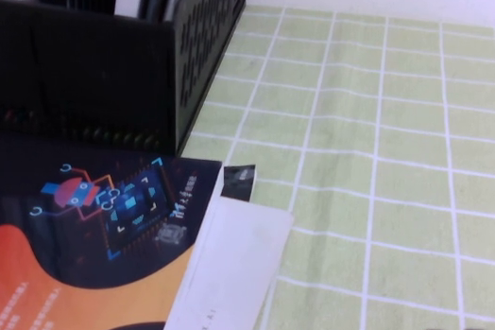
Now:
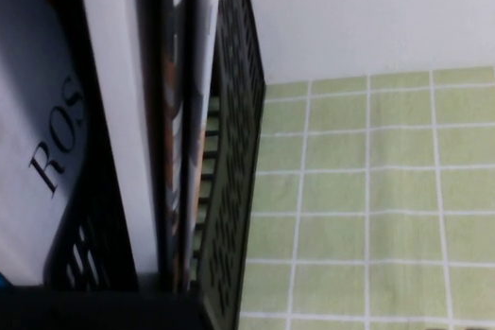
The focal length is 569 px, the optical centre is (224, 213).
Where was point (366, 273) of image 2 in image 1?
[309, 123]
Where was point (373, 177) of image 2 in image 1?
[327, 69]
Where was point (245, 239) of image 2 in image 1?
[207, 85]
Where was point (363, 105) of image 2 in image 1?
[327, 28]
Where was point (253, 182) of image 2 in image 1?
[222, 55]
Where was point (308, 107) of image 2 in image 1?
[280, 22]
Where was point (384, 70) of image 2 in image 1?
[349, 10]
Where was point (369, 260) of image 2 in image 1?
[314, 116]
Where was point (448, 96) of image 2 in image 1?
[398, 33]
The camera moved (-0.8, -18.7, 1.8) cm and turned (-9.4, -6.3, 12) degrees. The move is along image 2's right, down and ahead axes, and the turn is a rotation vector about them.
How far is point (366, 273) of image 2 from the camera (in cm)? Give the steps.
In image 1: (309, 123)
Lens distortion: small
With the camera's turn undone = (309, 123) rotated by (9.4, 6.3, -12) degrees = (347, -3)
Disparity in y = -3 - 273 = -276 px
Pixels from centre = -3 - 213 = -216 px
Depth = (focal length * move down - pixels from centre * move ahead) / disparity = (569 * (-18.7) - (-216) * 1.8) / (-276) = (-10640.3 - (-388.8)) / (-276) = -10251.5 / (-276) = 37.1 cm
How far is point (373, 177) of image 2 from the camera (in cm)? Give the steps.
In image 1: (327, 69)
Lens distortion: small
With the camera's turn undone = (327, 69) rotated by (9.4, 6.3, -12) degrees = (356, -67)
Disparity in y = -67 - 177 = -244 px
Pixels from centre = -67 - 213 = -280 px
Depth = (focal length * move down - pixels from centre * move ahead) / disparity = (569 * (-18.7) - (-280) * 1.8) / (-244) = (-10640.3 - (-504)) / (-244) = -10136.3 / (-244) = 41.5 cm
